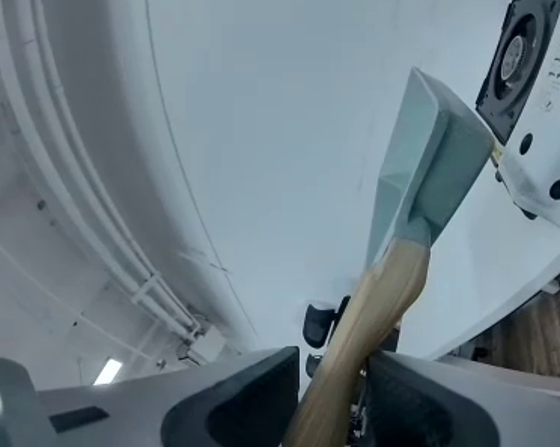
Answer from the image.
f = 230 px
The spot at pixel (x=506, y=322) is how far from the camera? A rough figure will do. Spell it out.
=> Eighty-two centimetres
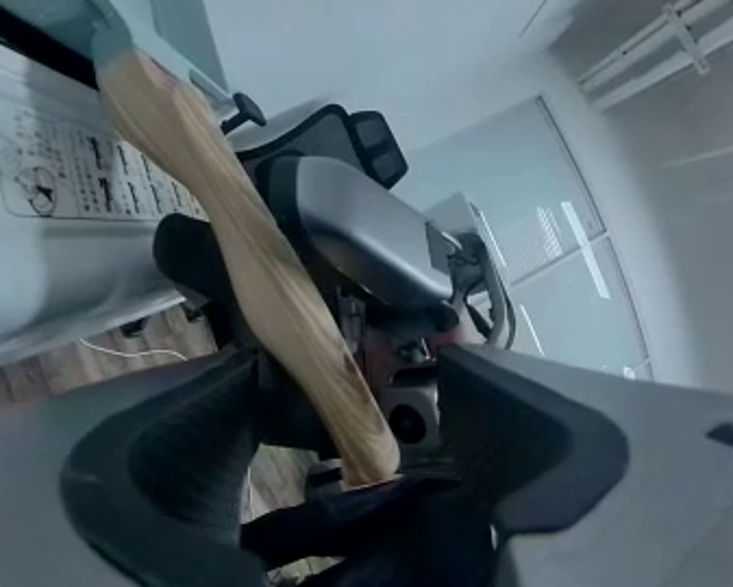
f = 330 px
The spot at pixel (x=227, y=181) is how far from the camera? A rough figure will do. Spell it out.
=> Nine centimetres
